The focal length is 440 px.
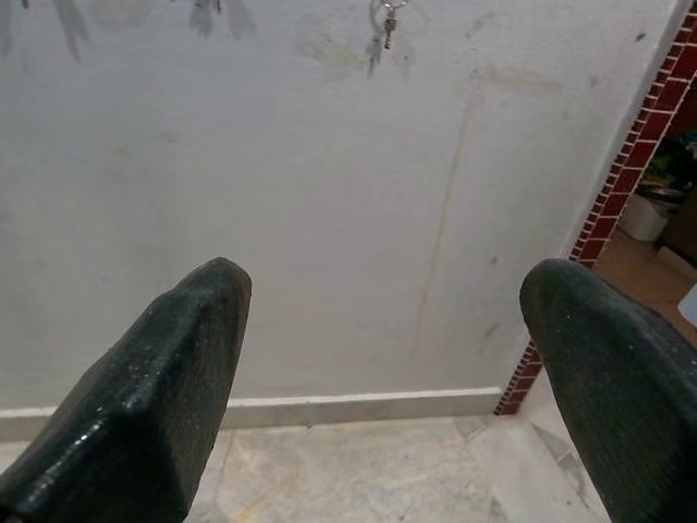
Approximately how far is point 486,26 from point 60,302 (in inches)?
34.32

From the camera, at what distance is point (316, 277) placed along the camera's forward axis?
0.86m

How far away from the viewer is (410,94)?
693 mm

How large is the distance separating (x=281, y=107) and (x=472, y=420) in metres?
0.91

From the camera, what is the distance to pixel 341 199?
2.568ft

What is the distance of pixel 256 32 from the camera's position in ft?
1.99

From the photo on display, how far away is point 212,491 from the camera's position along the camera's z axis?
3.031 ft

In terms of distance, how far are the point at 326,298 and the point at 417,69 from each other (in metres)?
0.45

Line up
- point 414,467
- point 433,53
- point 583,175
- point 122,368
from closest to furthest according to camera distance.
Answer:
point 122,368 < point 433,53 < point 583,175 < point 414,467

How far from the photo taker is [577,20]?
67.2cm

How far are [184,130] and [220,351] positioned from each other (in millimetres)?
666

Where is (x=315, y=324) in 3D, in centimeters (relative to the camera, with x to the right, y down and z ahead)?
(-7.0, 13.2, 92.1)

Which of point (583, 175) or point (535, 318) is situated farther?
point (583, 175)

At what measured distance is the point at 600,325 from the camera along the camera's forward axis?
0.244 ft

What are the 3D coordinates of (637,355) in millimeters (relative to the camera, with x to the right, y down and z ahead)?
(43, 14, 66)

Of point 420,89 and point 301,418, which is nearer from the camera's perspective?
point 420,89

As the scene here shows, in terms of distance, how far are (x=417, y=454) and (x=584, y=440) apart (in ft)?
3.50

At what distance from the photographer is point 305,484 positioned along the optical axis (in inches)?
37.82

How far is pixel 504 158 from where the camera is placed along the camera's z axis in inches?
31.08

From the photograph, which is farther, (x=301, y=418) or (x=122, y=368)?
(x=301, y=418)

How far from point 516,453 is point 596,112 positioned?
2.628 feet

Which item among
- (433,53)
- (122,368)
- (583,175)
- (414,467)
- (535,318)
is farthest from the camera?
(414,467)

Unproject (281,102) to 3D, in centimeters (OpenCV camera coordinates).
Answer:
(-10.2, -24.1, 66.8)
